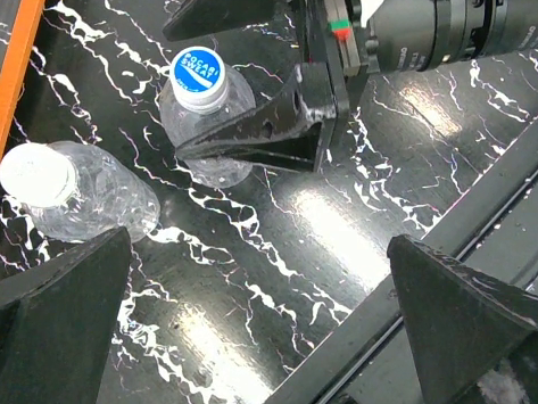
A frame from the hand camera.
Suppose the picture is shown in a mirror. Does the white cap located at (36, 175) then appear on the right?
=> Yes.
Pulling the white cap located at (36, 175) toward the side edge of the photo it's closest to: right or left?
=> Left.
